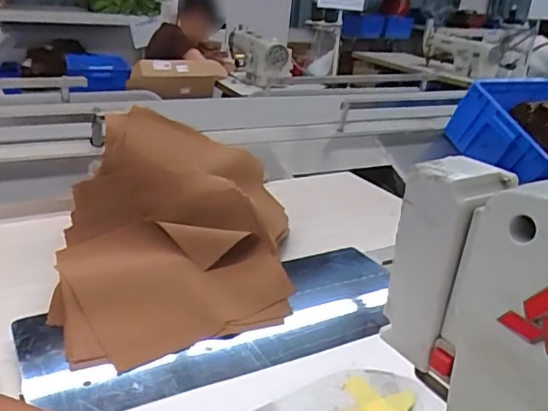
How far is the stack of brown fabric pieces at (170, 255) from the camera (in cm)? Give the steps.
Opposite edges: (135, 105), (135, 368)
Actual size ≈ 31.9 cm
Size in the image = 368 - 105 = 263 px
Focal length ≈ 520 px
Distance from the camera = focal length * actual size / size in the image = 520 * 31.9 / 263 = 63.1 cm
